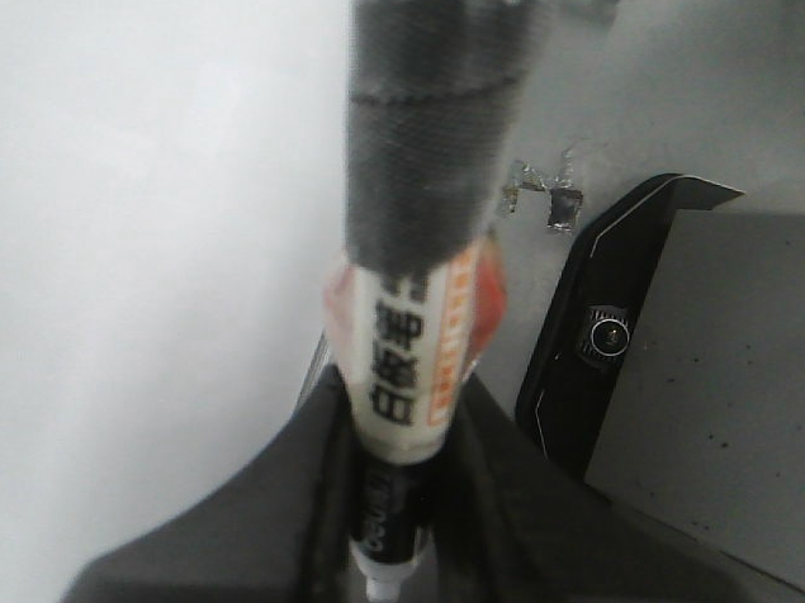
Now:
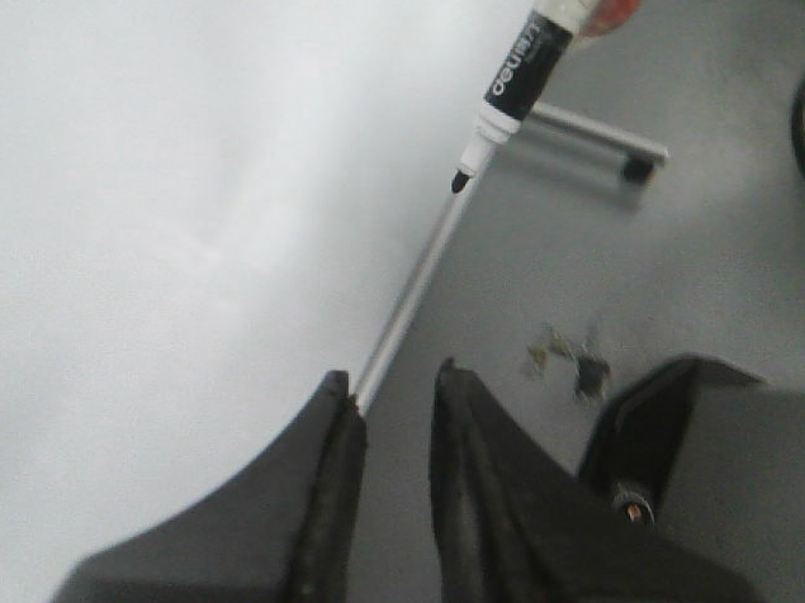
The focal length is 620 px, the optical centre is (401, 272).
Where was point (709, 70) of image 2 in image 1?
out of view
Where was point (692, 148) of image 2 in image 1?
out of view
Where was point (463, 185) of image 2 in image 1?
moved
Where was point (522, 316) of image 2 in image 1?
hidden
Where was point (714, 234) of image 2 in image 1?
[691, 38]
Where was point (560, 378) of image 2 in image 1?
[533, 211]
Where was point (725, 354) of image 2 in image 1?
[699, 167]
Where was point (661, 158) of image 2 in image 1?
out of view
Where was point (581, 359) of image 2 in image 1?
[553, 190]
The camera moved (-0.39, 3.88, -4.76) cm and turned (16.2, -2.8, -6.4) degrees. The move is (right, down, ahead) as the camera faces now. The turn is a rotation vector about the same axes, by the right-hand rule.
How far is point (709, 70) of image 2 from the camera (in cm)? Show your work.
Match in image 1: out of view, so can't triangulate
Estimated depth ≈ 126.8 cm
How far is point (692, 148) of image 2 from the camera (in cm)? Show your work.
Match in image 1: out of view, so can't triangulate
Estimated depth ≈ 120.9 cm
